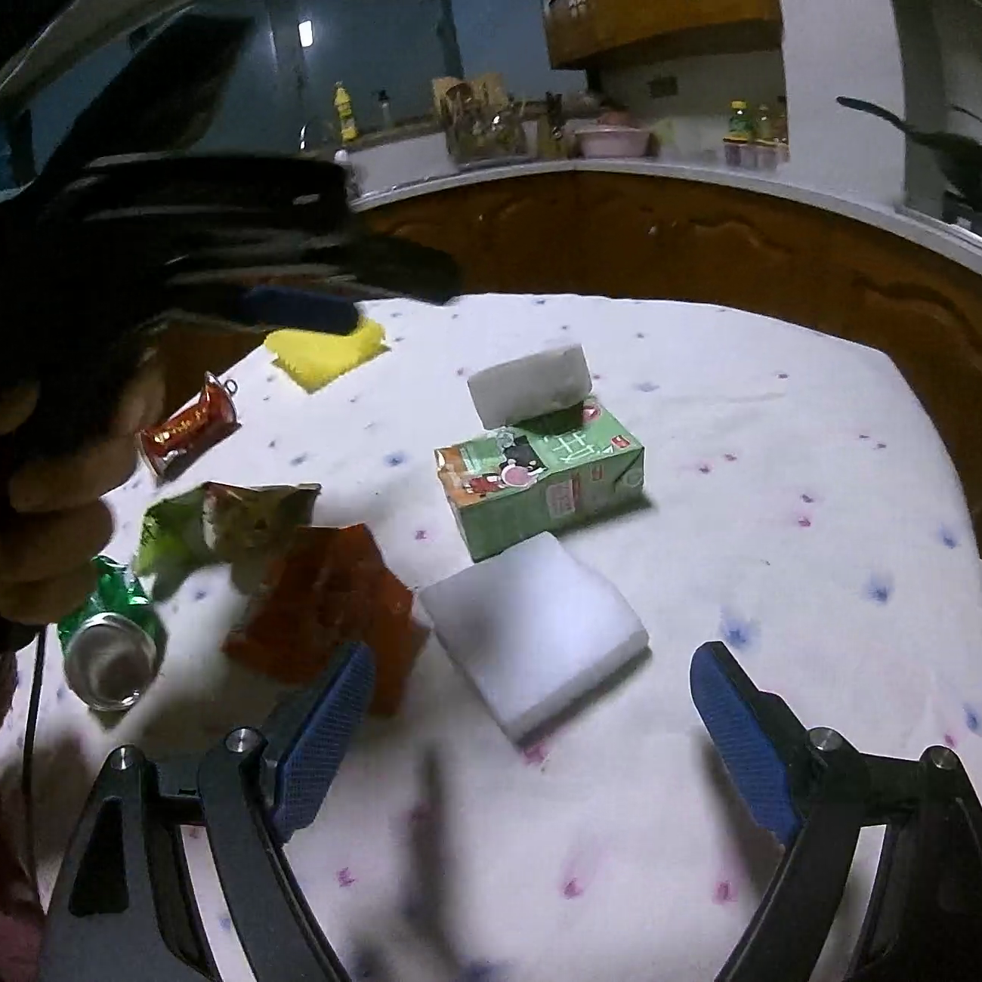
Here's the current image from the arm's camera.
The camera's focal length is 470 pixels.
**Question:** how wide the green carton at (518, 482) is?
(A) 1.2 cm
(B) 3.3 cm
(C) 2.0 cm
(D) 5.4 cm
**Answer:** (D) 5.4 cm

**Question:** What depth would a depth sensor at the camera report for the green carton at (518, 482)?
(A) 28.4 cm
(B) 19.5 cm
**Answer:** (B) 19.5 cm

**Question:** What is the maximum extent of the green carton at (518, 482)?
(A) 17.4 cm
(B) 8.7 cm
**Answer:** (B) 8.7 cm

